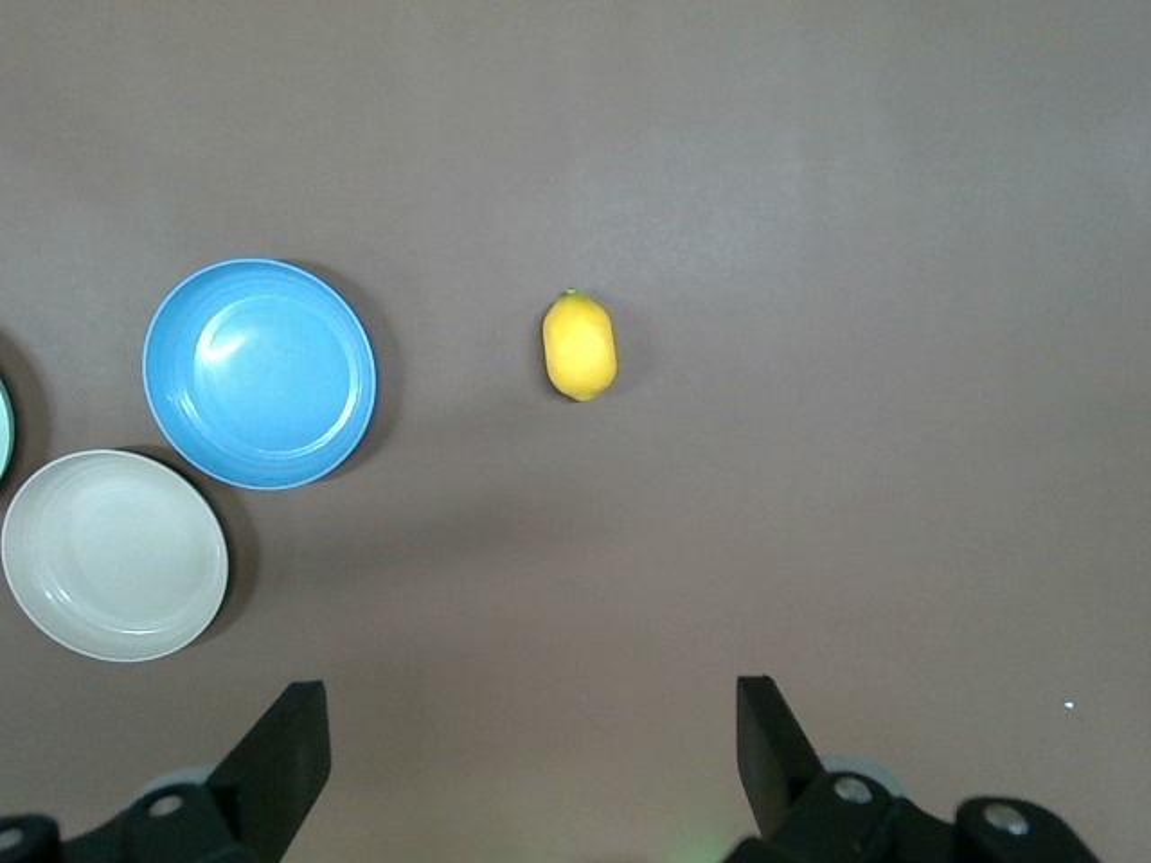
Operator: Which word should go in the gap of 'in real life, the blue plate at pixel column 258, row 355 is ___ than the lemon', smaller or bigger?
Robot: bigger
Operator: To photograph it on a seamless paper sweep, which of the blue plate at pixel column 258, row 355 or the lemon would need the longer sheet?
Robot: the blue plate
